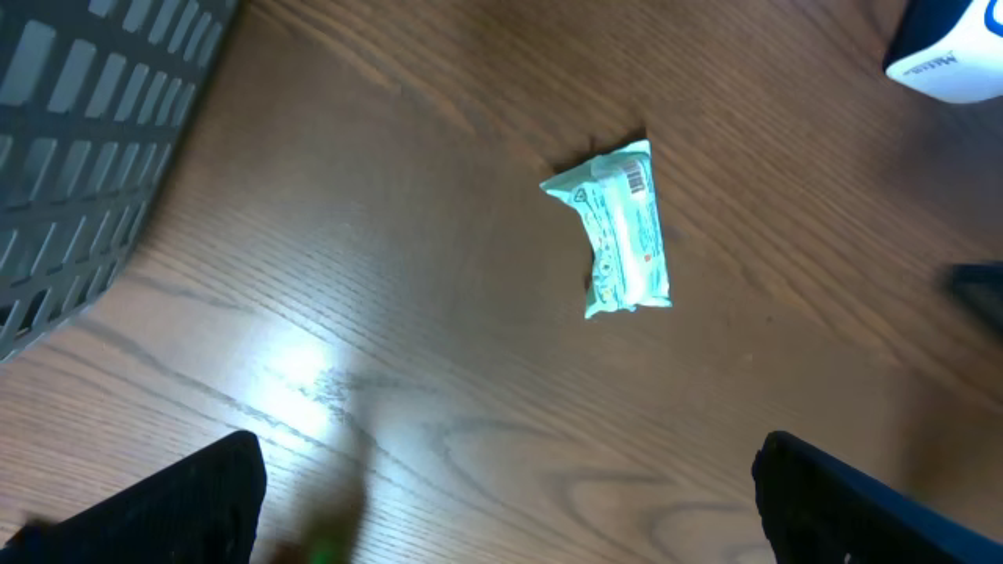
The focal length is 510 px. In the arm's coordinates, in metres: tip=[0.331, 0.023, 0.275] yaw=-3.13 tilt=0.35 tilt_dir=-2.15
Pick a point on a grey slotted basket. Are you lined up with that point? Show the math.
Grey slotted basket: pixel (105, 60)
Going straight down, the gripper lands at: (426, 263)
Offset right in the picture ≈ -0.126 m
Offset up in the picture ≈ 0.099 m
Picture right, in the arm's axes = (cos(yaw), sin(yaw)) = (cos(-3.13), sin(-3.13)) = (-1.000, -0.012)
Picture up, in the arm's axes = (-sin(yaw), cos(yaw)) = (0.012, -1.000)
Move = offset right * picture right + offset up * picture up = -0.126 * (-1.000, -0.012) + 0.099 * (0.012, -1.000) = (0.127, -0.097) m
Target = tip + move = (0.331, 0.023) + (0.127, -0.097) = (0.458, -0.074) m
Distance to move = sqrt(0.127^2 + (-0.097)^2) = 0.160 m
Lined up (within 0.02 m)? 0.160 >= 0.02, so no
